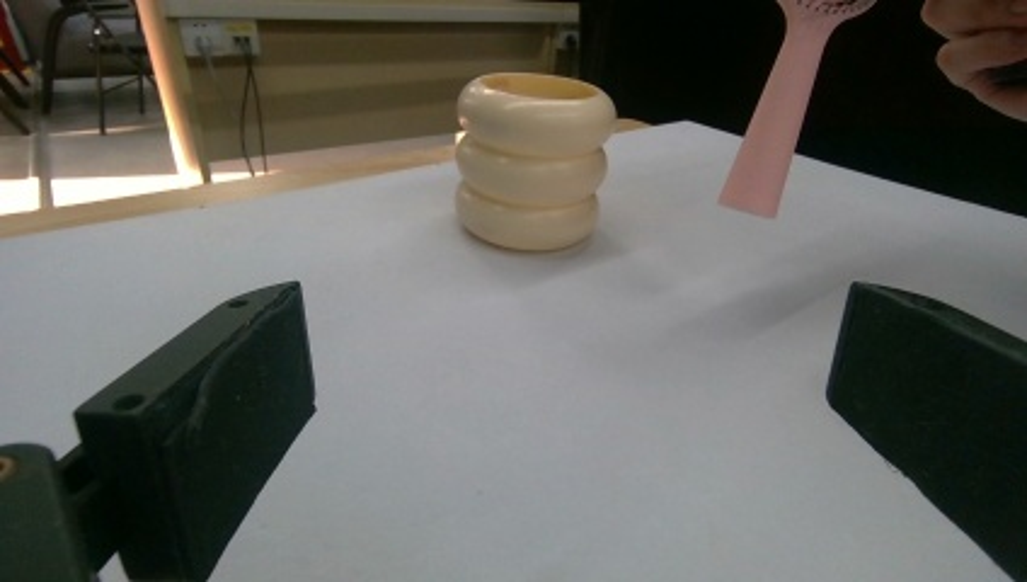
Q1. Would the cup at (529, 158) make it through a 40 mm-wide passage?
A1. nope

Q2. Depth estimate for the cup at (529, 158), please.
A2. approx. 323 mm

